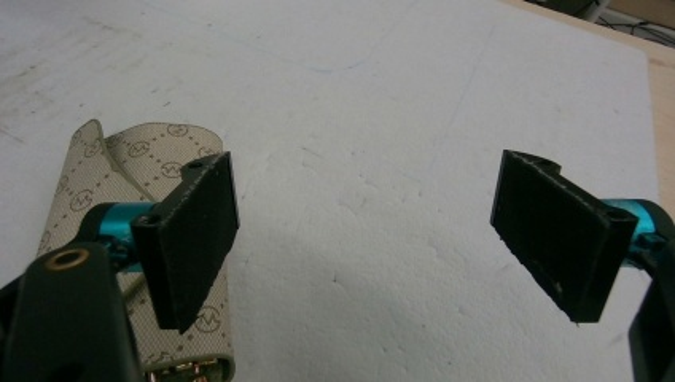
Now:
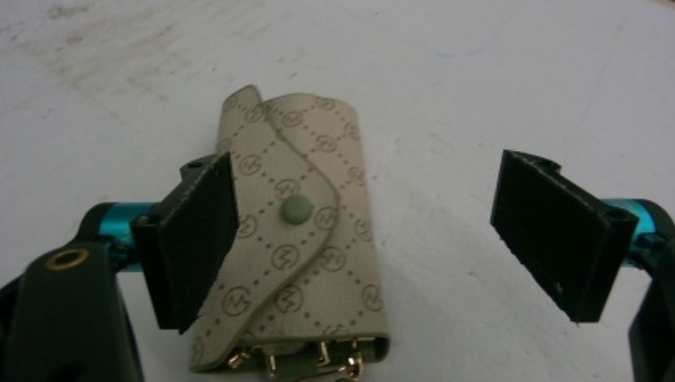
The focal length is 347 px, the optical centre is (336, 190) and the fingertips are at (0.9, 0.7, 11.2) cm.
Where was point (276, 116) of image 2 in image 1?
[123, 148]
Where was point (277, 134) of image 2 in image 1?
[115, 166]
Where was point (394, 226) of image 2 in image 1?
[258, 243]
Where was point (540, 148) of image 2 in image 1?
[410, 150]
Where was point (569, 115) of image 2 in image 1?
[440, 116]
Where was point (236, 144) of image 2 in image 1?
[72, 180]
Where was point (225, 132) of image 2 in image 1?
[65, 170]
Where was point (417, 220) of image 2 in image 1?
[283, 234]
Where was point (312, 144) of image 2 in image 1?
[157, 171]
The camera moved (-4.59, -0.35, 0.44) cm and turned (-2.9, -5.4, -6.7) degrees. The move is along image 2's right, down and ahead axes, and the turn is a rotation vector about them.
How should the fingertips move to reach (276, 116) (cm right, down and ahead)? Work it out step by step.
Match in image 1: (123, 148)
Lens distortion: small
Corrected for the turn = (123, 148) rotated by (2.9, 5.4, 6.7) degrees = (171, 111)
Shift in x = 171 - 276 = -105 px
Pixels from centre = 171 - 336 = -165 px
Depth = (focal length * move right - pixels from centre * move ahead) / shift = (347 * (-4.59) - (-165) * 0.44) / (-105) = (-1592.73 - (-72.6)) / (-105) = -1520.13 / (-105) = 14.5 cm
Right of the camera = (x - centre x) * depth / focal length = (276 - 336) * 14.5 / 347 = -2.5 cm
Down from the camera = (y - centre y) * depth / focal length = (116 - 190) * 14.5 / 347 = -3.1 cm
Offset = (right, down, depth) - fingertips = (-2.5, -3.1, 14.5) - (0.9, 0.7, 11.2) = (-3.4, -3.8, 3.3) cm
Is that point where the fingertips would close? no
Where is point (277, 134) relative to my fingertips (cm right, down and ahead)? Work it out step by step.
Match in image 1: (115, 166)
Lens distortion: small
Corrected for the turn = (115, 166) rotated by (2.9, 5.4, 6.7) degrees = (162, 127)
Shift in x = 162 - 277 = -115 px
Pixels from centre = 162 - 336 = -174 px
Depth = (focal length * move right - pixels from centre * move ahead) / shift = (347 * (-4.59) - (-174) * 0.44) / (-115) = (-1592.73 - (-76.56)) / (-115) = -1516.17 / (-115) = 13.2 cm
Right of the camera = (x - centre x) * depth / focal length = (277 - 336) * 13.2 / 347 = -2.2 cm
Down from the camera = (y - centre y) * depth / focal length = (134 - 190) * 13.2 / 347 = -2.1 cm
Offset = (right, down, depth) - fingertips = (-2.2, -2.1, 13.2) - (0.9, 0.7, 11.2) = (-3.1, -2.8, 2.0) cm
Is that point where the fingertips would close? no
